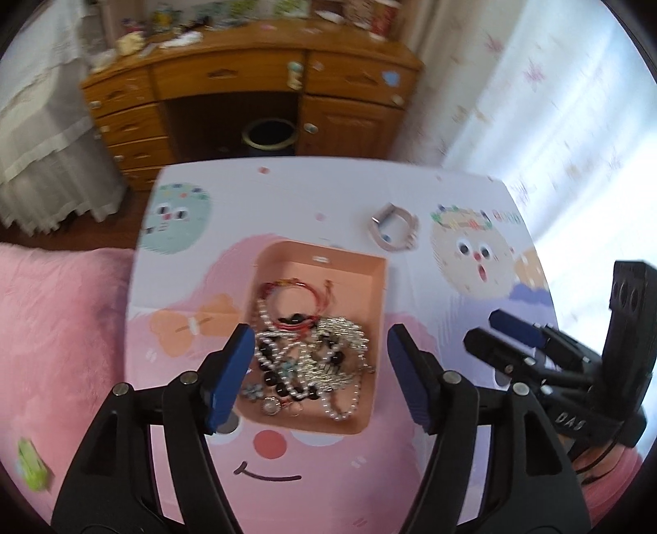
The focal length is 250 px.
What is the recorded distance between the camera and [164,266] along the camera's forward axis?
0.271 meters

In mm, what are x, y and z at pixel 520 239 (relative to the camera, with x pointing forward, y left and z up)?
(375, -371, 37)

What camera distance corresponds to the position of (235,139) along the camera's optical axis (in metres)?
1.098

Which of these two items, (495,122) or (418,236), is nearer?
(418,236)

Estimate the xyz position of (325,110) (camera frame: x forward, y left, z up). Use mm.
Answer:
(722, -5, 480)

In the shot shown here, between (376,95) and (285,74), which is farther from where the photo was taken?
(376,95)

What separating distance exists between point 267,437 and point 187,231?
263mm

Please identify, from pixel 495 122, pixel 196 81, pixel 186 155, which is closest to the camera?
pixel 495 122

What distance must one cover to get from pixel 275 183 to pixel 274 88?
0.515m

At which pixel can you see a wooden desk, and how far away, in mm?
[246, 78], 597 mm

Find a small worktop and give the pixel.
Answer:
(411,473)

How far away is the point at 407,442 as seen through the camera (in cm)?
21.9

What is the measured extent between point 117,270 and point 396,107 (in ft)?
2.982

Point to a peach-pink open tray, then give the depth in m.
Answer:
(380, 288), 0.257 m

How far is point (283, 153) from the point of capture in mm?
978

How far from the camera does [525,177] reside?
37.9 cm

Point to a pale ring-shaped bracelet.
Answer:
[394, 230]

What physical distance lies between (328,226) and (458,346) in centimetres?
22.8

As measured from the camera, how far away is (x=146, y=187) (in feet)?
3.172

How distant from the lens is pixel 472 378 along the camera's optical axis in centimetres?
25.8

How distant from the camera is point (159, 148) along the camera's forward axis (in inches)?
30.89
